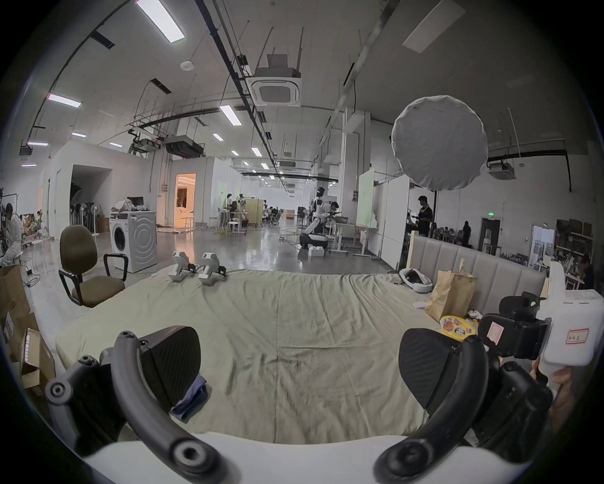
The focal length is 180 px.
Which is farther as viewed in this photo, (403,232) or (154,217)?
(403,232)

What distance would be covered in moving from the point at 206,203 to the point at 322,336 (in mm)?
7247

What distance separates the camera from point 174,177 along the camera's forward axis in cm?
600.4

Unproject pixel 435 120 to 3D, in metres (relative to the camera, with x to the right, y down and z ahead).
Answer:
(0.959, -0.876, 0.840)

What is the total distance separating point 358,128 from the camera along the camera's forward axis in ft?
18.851

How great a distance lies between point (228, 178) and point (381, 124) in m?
6.935

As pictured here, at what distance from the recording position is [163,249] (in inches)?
128.33

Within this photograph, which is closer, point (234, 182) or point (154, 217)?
point (154, 217)

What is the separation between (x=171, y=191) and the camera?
6049 mm

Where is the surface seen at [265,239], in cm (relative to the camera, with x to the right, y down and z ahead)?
(-111.0, -9.6, 541.1)

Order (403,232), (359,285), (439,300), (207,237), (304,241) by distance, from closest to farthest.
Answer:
1. (439,300)
2. (359,285)
3. (403,232)
4. (304,241)
5. (207,237)

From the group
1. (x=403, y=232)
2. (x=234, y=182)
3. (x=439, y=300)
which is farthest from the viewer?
(x=234, y=182)

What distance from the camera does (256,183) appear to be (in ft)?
23.920

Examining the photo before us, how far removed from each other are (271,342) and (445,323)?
73.4 centimetres

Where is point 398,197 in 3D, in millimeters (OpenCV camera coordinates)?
(1824, -854, 2986)

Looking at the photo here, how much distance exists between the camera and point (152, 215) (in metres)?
2.020

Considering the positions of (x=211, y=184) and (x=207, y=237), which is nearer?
(x=207, y=237)

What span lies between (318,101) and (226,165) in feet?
15.028

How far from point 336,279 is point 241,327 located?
0.758 meters

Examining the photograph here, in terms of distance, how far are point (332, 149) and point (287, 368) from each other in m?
7.943

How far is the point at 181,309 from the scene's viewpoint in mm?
639

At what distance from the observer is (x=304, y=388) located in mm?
371

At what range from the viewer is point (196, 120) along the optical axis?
17.695ft
